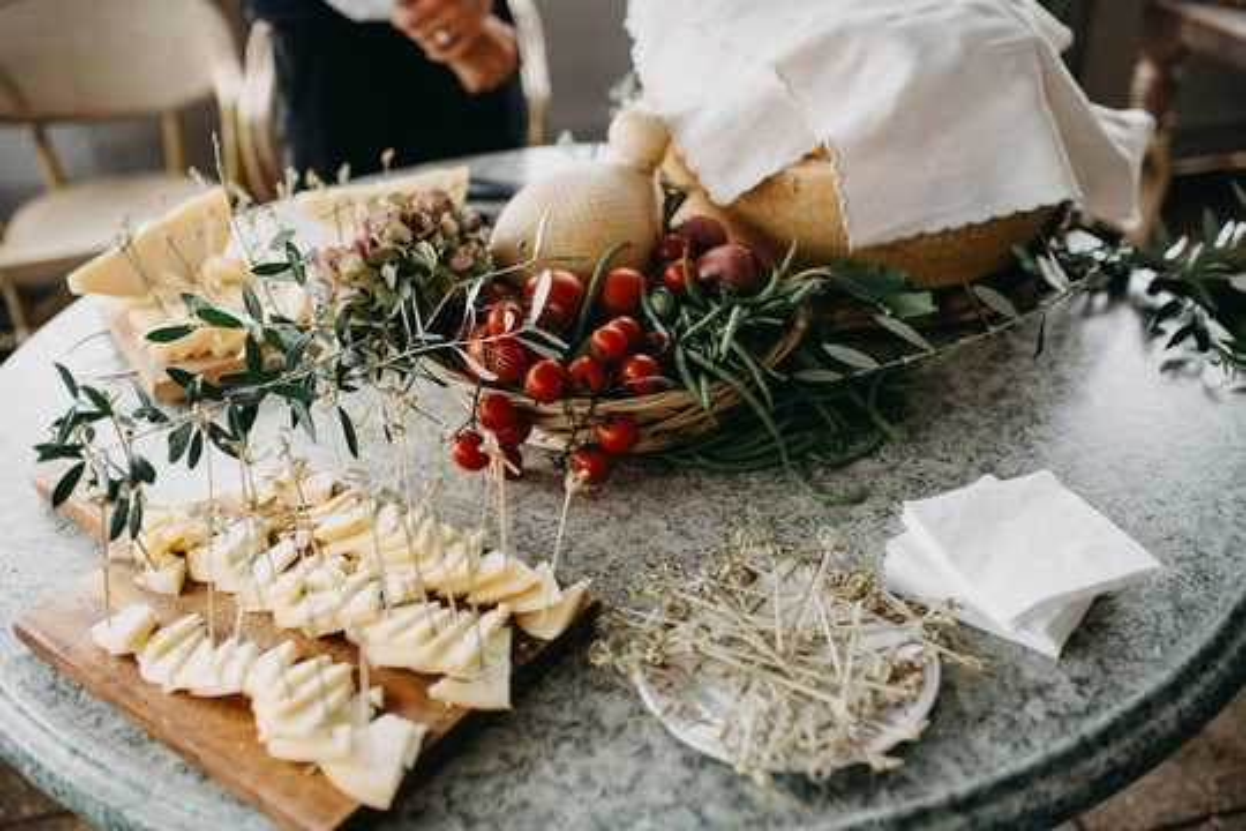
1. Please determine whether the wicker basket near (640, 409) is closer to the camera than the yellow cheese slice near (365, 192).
Yep.
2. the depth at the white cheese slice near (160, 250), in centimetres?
Maybe 180.4 centimetres.
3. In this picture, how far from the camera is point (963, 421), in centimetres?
The camera is 168.0 centimetres from point (963, 421).
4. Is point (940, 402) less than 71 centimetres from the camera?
Nope.
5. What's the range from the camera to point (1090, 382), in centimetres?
About 173.1 centimetres from the camera.
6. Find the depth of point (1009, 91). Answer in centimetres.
165.6 centimetres or so.
